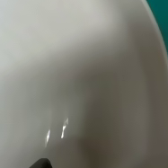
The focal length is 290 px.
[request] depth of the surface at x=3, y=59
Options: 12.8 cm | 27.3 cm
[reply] 12.8 cm
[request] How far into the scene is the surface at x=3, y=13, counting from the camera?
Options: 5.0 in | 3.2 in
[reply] 5.0 in
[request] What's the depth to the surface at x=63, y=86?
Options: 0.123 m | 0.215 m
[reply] 0.123 m
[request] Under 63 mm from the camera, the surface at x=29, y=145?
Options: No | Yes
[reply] No
